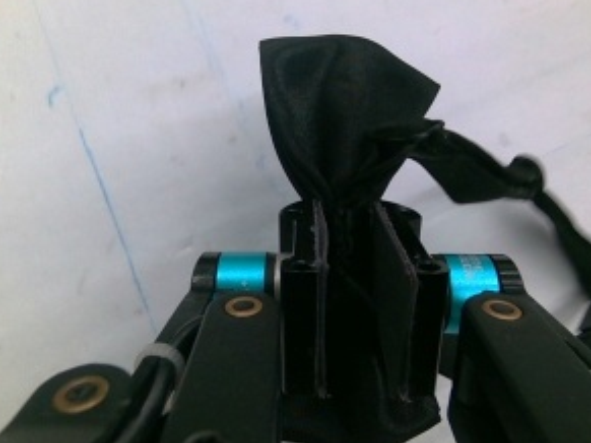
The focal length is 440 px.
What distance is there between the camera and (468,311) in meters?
0.07

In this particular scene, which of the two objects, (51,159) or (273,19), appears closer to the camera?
(51,159)

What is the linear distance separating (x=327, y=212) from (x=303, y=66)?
0.03 m

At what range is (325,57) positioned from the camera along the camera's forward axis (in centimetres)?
9.2

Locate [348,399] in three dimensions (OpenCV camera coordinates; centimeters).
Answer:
(1.0, 3.4, 8.4)

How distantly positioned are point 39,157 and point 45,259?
36 millimetres

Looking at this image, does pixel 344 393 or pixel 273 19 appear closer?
pixel 344 393

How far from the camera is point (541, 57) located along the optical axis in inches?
7.17

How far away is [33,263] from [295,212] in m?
0.10

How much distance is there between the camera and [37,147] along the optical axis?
0.15m

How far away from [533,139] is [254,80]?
4.35 inches

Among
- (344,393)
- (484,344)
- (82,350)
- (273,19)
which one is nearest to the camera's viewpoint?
(484,344)

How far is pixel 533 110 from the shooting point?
6.85 inches

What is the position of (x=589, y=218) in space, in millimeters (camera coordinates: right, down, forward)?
(110, -1, 162)

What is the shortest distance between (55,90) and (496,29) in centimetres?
17.7

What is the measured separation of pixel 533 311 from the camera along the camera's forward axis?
6.9 cm

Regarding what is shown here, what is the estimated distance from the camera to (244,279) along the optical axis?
85 mm

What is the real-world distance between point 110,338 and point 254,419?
10.3 cm

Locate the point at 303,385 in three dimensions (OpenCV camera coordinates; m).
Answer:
(0.002, 0.031, 0.083)

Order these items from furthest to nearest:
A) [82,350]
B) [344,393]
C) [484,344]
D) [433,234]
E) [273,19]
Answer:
[273,19], [433,234], [82,350], [344,393], [484,344]

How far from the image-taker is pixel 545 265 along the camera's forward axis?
0.15 meters

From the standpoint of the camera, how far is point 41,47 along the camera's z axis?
0.16 metres

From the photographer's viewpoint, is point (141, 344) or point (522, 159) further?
point (522, 159)
